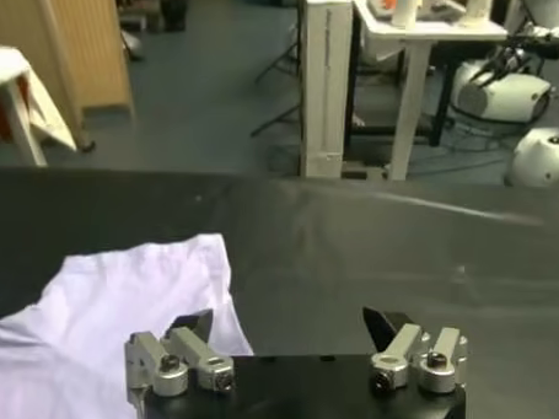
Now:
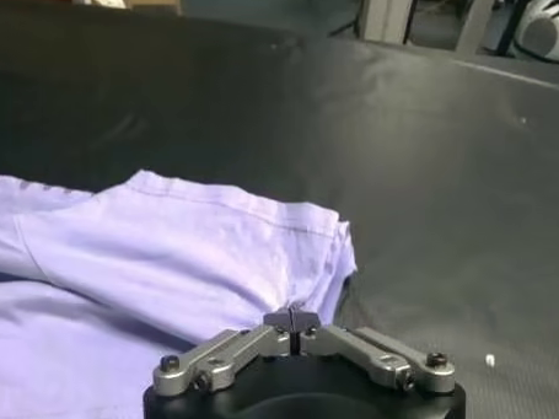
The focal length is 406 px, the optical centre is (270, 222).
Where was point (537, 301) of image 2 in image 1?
out of view
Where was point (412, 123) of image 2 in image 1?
[345, 287]
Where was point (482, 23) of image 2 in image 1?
[416, 105]
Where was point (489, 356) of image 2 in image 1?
out of view
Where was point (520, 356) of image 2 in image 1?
out of view
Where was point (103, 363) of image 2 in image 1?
out of view
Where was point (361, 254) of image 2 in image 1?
out of view
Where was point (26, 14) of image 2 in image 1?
out of view
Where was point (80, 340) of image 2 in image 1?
out of view
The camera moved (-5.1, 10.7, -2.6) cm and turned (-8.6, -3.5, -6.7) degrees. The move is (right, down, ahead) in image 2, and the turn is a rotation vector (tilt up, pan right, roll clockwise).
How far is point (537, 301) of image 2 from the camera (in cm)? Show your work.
Same point in image 1: out of view, so can't triangulate
Depth by eye ~ 25.2 cm
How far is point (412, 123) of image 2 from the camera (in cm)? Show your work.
Same point in image 1: (345, 287)
Lens distortion: small
Without the rotation = (345, 287) rotated by (8.6, 3.5, 6.7) degrees = (365, 236)
Shift in y = 236 - 123 = 113 px
Pixels from centre = 236 - 222 = 14 px
Depth = (focal length * move down - pixels from centre * move ahead) / shift = (406 * 10.7 - 14 * (-2.6)) / 113 = (4344.2 - (-36.4)) / 113 = 4380.6 / 113 = 38.8 cm
